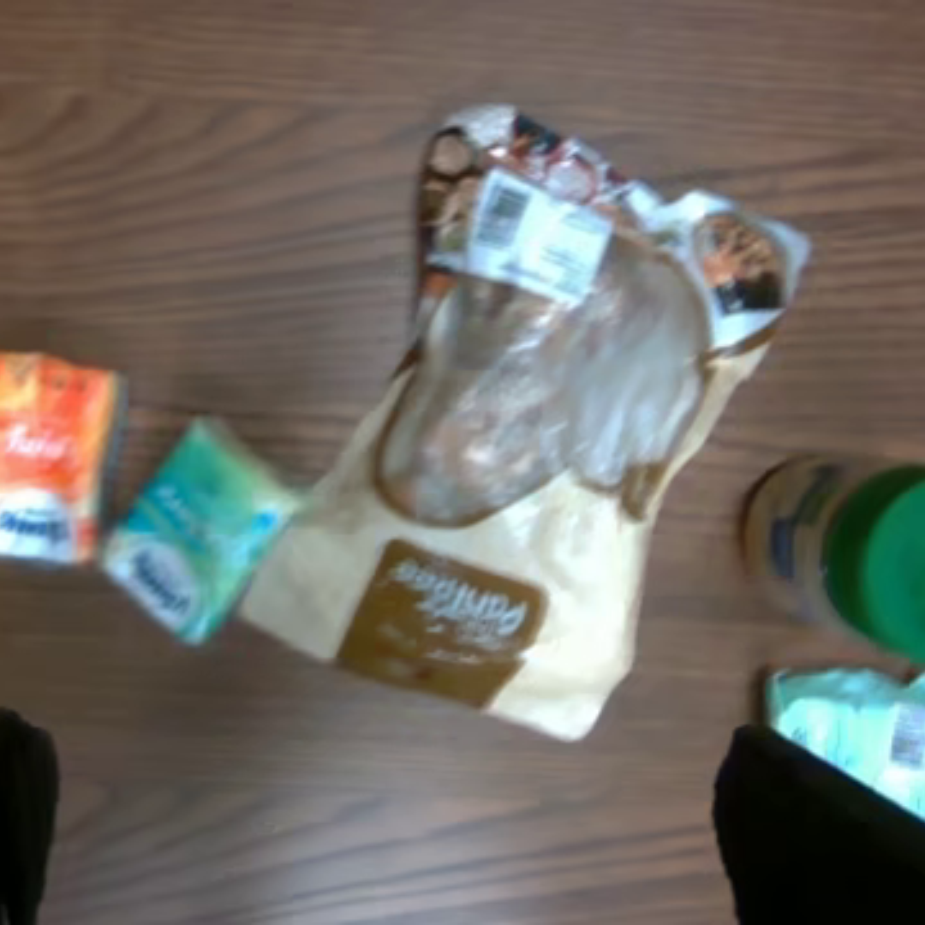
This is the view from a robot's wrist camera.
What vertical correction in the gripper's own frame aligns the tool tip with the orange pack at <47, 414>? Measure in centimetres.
The TCP, moving up or down in the tool frame to center on the orange pack at <47, 414>, needs to go 4.8 cm down.
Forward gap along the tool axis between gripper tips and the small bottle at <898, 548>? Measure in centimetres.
The small bottle at <898, 548>: 15.9 cm.
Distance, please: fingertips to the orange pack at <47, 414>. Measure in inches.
roughly 10.0 in
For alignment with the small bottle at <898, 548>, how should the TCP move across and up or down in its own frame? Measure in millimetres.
Move the gripper 169 mm to the right and 70 mm down.
